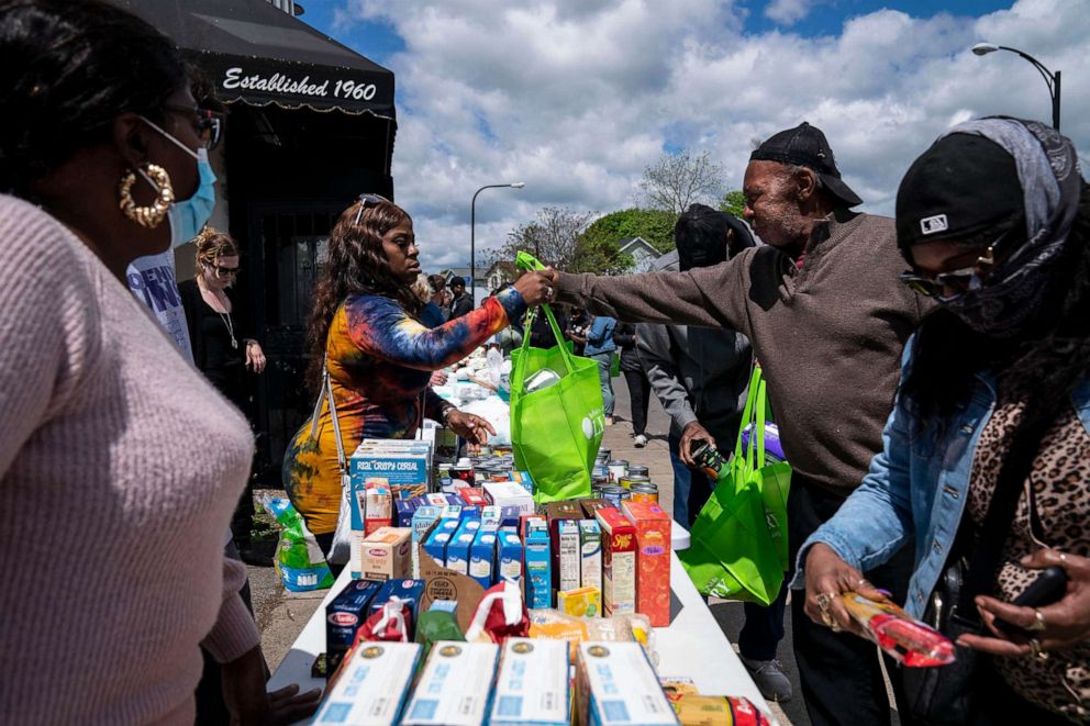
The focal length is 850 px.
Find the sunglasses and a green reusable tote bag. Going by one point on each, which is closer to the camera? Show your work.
Sunglasses: pixel (959, 275), depth ≈ 107.1 cm
Green reusable tote bag: pixel (555, 413), depth ≈ 181.0 cm
Comparison: 107.1 < 181.0
Closer: sunglasses
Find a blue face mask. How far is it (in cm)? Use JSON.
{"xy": [196, 203], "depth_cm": 101.2}
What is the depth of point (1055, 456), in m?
1.013
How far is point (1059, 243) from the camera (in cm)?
101.1
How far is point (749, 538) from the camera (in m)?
1.915
